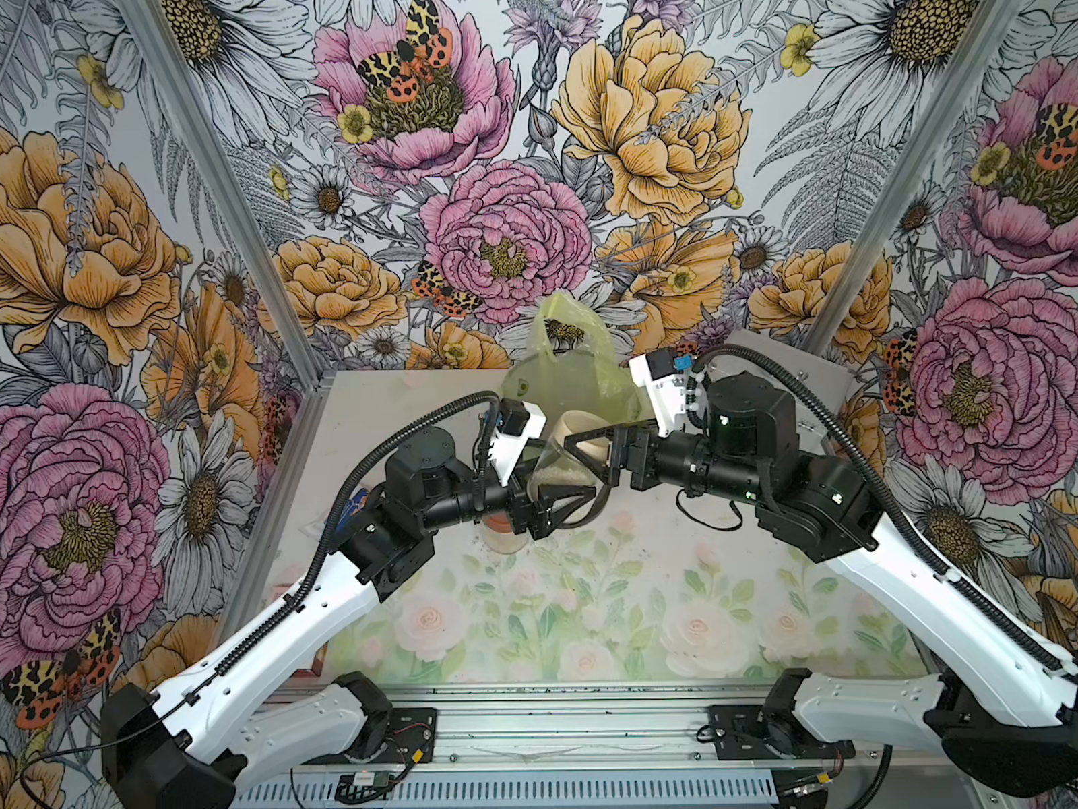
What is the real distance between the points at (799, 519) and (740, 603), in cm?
52.8
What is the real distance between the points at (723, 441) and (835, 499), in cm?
10.0
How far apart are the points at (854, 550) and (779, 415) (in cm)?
12.3
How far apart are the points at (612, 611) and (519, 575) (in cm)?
17.3
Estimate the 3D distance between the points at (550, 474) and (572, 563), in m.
0.338
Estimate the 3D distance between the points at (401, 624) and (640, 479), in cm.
56.1
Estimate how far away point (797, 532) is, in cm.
43.0
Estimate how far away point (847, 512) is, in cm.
42.1
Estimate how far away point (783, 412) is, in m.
0.424
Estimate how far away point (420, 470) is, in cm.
49.3
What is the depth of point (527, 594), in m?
0.891
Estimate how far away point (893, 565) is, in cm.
41.0
